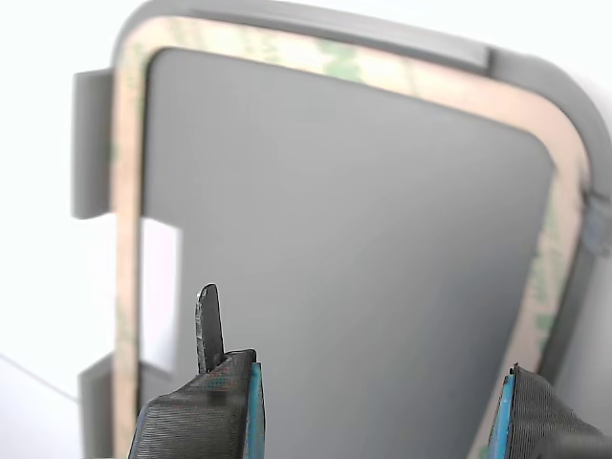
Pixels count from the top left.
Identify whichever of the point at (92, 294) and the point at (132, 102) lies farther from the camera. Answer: the point at (92, 294)
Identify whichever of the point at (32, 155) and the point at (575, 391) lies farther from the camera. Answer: the point at (32, 155)
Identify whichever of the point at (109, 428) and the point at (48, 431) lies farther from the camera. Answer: the point at (48, 431)
